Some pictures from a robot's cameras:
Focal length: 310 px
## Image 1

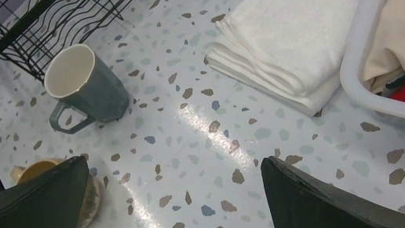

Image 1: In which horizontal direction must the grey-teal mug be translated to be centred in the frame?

right

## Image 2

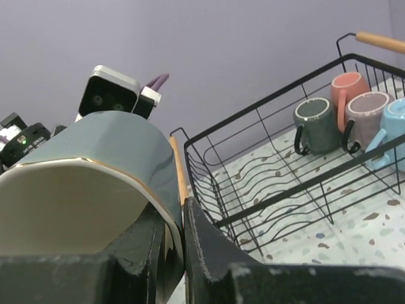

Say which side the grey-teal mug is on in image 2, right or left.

right

